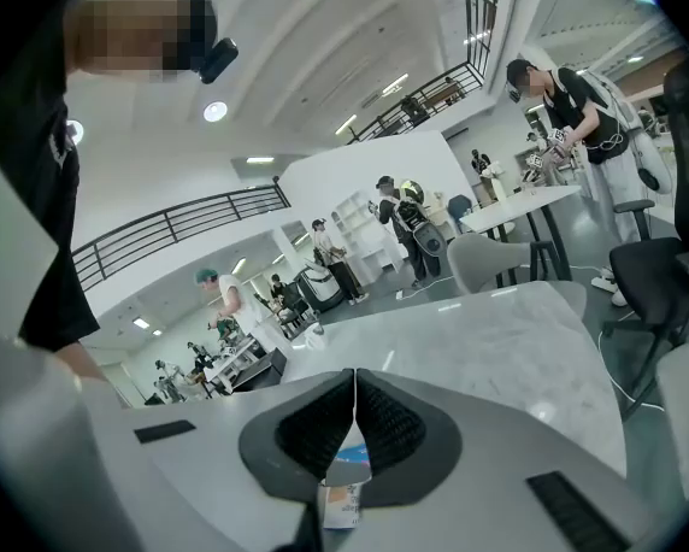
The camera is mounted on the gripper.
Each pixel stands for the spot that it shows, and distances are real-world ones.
distance the spot at column 343, row 229 to the spot at column 254, row 324 = 3.19 metres.
the spot at column 334, row 140 range from camera = 7.69 metres.
range to the spot at column 353, row 141 = 5.12 metres.
line length the spot at column 375, row 246 to the spot at column 334, row 140 = 6.94 metres.
the spot at column 464, row 183 z distance from camera = 2.85 metres.
camera distance the spot at column 275, row 139 minus the spot at column 375, row 246 = 1.33 metres.
depth at the spot at column 254, row 324 = 1.90 metres.
the spot at column 343, row 229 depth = 4.43 metres.
